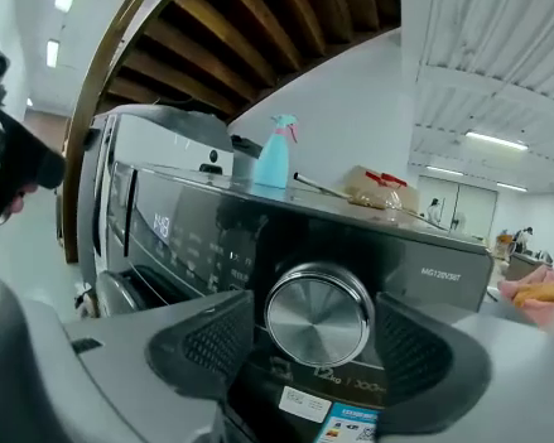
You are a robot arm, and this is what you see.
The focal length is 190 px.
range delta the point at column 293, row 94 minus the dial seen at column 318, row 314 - 1.480 meters
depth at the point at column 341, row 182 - 1.557 meters
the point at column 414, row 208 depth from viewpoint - 1.111 meters
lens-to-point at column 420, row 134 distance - 3.218 meters
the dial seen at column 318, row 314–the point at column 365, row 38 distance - 2.112 meters
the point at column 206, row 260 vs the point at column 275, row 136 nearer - The point at column 206, row 260
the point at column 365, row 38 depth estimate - 1.122 meters
